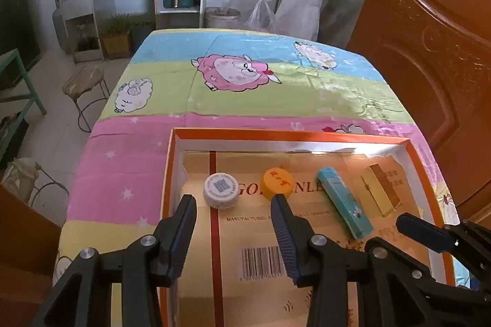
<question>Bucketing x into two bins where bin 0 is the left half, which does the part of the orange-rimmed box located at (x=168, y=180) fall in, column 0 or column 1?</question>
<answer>Column 0</answer>
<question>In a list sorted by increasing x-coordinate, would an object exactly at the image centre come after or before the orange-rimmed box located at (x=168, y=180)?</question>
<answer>After</answer>
